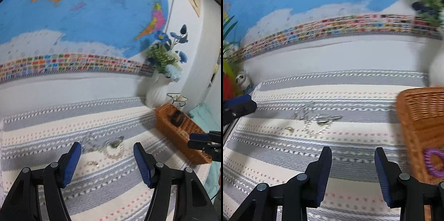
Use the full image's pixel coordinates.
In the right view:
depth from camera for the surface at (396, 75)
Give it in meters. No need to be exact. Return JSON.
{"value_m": 0.36}
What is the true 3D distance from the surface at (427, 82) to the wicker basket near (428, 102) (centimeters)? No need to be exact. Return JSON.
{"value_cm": 13}
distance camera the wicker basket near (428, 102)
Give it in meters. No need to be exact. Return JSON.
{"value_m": 0.23}
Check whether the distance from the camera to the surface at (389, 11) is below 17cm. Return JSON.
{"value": false}
